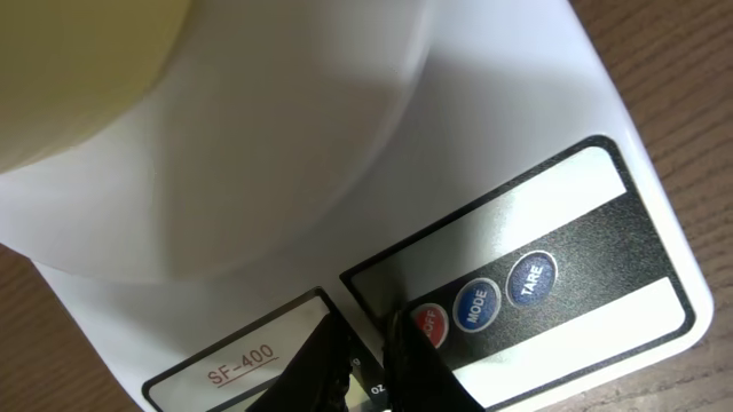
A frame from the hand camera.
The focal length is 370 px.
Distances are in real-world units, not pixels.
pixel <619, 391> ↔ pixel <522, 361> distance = 4 centimetres
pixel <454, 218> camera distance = 9 centimetres
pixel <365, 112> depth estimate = 7 centimetres
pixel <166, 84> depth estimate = 7 centimetres
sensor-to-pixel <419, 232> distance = 9 centimetres
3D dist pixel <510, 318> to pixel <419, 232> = 3 centimetres
